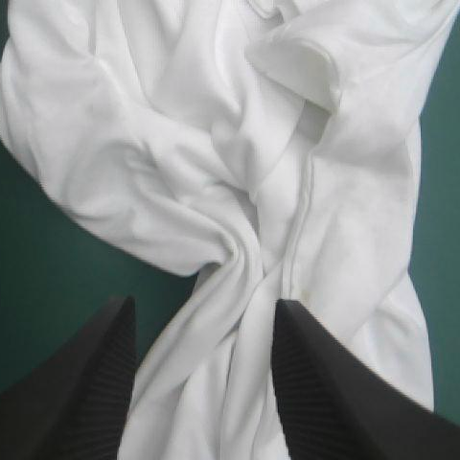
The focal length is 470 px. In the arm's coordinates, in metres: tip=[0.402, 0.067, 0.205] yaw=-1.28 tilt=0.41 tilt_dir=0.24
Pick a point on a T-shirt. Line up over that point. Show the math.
T-shirt: pixel (210, 192)
Spot straight below the gripper: (196, 282)
Gap right in the image ~ 0.006 m
Gap up in the image ~ 0.045 m
Image right, in the arm's axes = (cos(yaw), sin(yaw)) = (cos(-1.28), sin(-1.28)) = (0.287, -0.958)
Image up, in the arm's axes = (-sin(yaw), cos(yaw)) = (0.958, 0.287)
Move = gap right * image right + gap up * image up = 0.006 * (0.287, -0.958) + 0.045 * (0.958, 0.287) = (0.045, 0.007) m
New position = tip + move = (0.402, 0.067) + (0.045, 0.007) = (0.447, 0.074) m
Length of the move = sqrt(0.045**2 + 0.007**2) = 0.046 m
Lined up to begin with (within 0.02 m)? 0.046 >= 0.02, so no
